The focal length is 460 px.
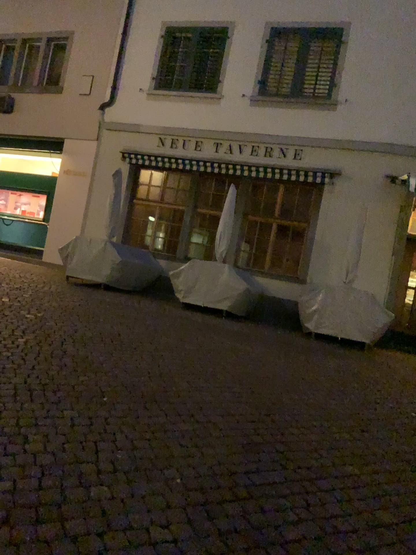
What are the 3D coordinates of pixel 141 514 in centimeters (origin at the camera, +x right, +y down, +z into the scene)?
(-30, 110, 209)

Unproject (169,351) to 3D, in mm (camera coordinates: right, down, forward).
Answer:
(-409, 853, 4934)

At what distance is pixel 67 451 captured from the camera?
250 cm

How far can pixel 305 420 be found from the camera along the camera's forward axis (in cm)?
362

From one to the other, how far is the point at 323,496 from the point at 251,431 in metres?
0.79

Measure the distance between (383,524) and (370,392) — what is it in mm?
2483

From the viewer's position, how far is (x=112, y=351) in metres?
4.52

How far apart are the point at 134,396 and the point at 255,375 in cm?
155

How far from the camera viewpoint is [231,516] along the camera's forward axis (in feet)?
7.20

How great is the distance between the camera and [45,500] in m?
2.04

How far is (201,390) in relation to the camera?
3.92 metres

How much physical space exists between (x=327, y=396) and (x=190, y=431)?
177cm

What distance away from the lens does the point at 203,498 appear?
7.53 ft

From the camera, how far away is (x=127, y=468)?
8.05 ft

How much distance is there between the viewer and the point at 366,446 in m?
3.31

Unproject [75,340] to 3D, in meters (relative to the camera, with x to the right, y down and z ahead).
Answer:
(-1.31, 0.68, 4.59)
